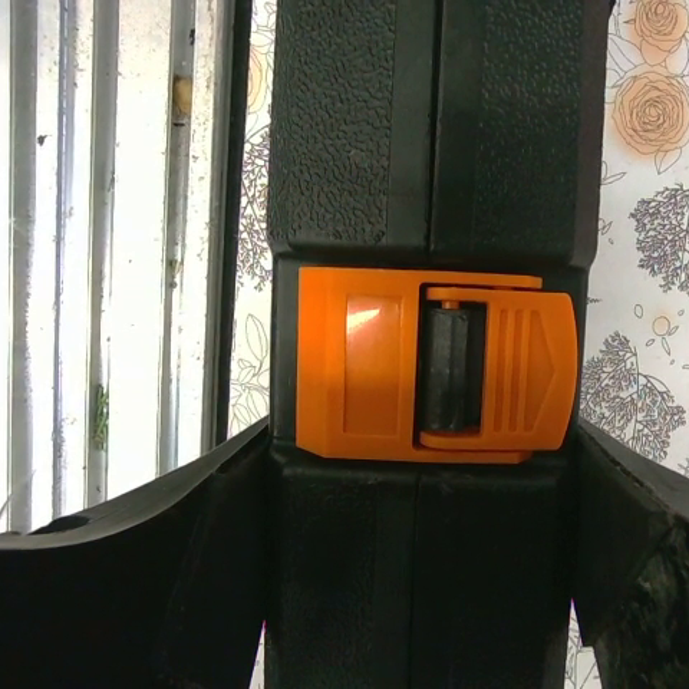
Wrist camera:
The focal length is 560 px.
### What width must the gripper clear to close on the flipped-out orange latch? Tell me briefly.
35 millimetres

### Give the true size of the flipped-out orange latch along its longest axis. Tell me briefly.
53 millimetres end to end.

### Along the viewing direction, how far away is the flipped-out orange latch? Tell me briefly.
About 104 millimetres from the camera.

